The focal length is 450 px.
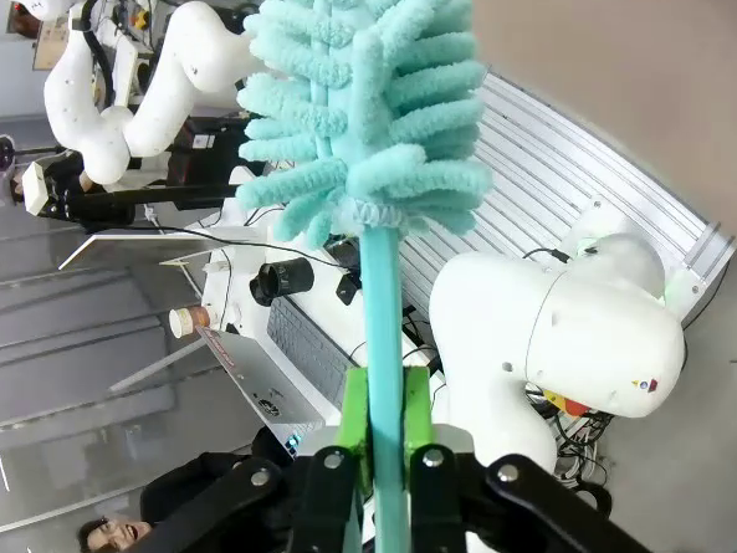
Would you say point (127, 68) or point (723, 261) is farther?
point (127, 68)

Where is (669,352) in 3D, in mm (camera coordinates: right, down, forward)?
(239, 59, 297)

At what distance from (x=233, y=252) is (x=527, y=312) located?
102.9 cm

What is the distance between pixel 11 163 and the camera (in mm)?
1734

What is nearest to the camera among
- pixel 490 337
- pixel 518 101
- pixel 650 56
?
pixel 490 337

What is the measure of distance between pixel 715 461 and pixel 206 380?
3217mm

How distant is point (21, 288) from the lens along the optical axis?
2826 mm

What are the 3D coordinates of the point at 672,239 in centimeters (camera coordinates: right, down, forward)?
(47.0, -6.1, 58.1)

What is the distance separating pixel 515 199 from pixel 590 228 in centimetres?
15.0

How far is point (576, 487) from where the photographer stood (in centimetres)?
148.7

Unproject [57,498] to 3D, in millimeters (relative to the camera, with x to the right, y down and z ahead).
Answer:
(-1848, 1303, 1962)

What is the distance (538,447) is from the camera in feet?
1.18

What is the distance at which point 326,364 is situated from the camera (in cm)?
101.4

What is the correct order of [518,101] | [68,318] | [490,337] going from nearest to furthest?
[490,337], [518,101], [68,318]

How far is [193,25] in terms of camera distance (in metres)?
0.74

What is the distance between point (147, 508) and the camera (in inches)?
54.68

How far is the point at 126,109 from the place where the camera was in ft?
2.92

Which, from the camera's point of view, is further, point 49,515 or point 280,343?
point 49,515

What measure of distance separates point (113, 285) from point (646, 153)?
12.783 feet

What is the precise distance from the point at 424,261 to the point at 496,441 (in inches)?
23.33

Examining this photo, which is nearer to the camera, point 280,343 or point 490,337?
point 490,337

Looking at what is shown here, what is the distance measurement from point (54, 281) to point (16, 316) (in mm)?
489

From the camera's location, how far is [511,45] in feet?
1.89
